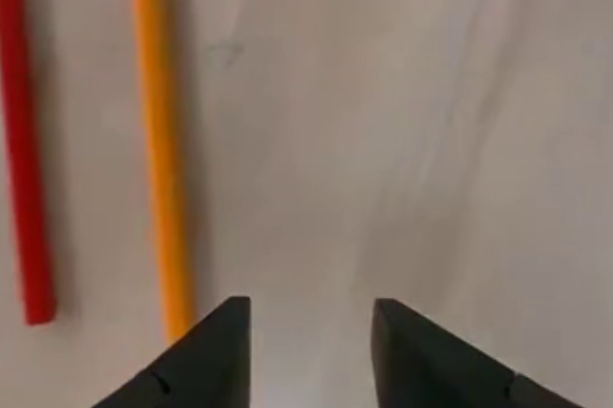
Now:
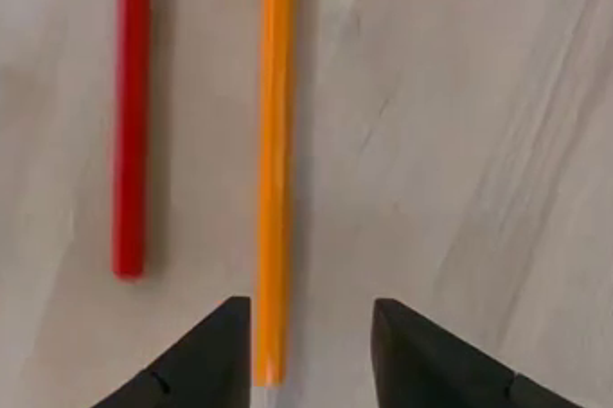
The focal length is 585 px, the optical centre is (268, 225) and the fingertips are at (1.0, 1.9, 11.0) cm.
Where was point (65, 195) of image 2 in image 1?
out of view
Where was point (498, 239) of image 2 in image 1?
[409, 251]
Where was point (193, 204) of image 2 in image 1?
[94, 247]
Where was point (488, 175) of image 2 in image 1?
[390, 186]
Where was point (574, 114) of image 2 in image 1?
[476, 114]
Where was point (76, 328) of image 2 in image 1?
out of view
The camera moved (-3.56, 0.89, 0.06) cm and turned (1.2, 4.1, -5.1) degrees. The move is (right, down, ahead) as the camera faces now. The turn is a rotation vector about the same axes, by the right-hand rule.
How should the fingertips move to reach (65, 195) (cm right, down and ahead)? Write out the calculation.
In image 1: out of view, so can't triangulate
Depth ≈ 13.9 cm
Right of the camera = (x - centre x) · depth / focal length = (65 - 268) · 13.9 / 585 = -4.8 cm
Down from the camera = (y - centre y) · depth / focal length = (195 - 225) · 13.9 / 585 = -0.7 cm
From the fingertips = (right, down, depth) - fingertips = (-4.8, -0.7, 13.9) - (1.0, 1.9, 11.0) = (-5.8, -2.6, 2.9) cm
Between the fingers? no
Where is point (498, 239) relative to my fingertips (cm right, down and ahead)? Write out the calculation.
In image 1: (409, 251)
Lens distortion: small
With the camera's turn undone = (409, 251) rotated by (-1.2, -4.1, 5.1) degrees = (362, 273)
Shift in x = 362 - 498 = -136 px
Pixels from centre = 362 - 268 = 94 px
Depth = (focal length · move right - pixels from centre · move ahead) / shift = (585 · (-3.56) - 94 · 0.06) / (-136) = (-2082.6 - 5.64) / (-136) = -2088.24 / (-136) = 15.4 cm
Right of the camera = (x - centre x) · depth / focal length = (498 - 268) · 15.4 / 585 = 6.1 cm
Down from the camera = (y - centre y) · depth / focal length = (239 - 225) · 15.4 / 585 = 0.4 cm
From the fingertips = (right, down, depth) - fingertips = (6.1, 0.4, 15.4) - (1.0, 1.9, 11.0) = (5.1, -1.5, 4.4) cm
Between the fingers? no
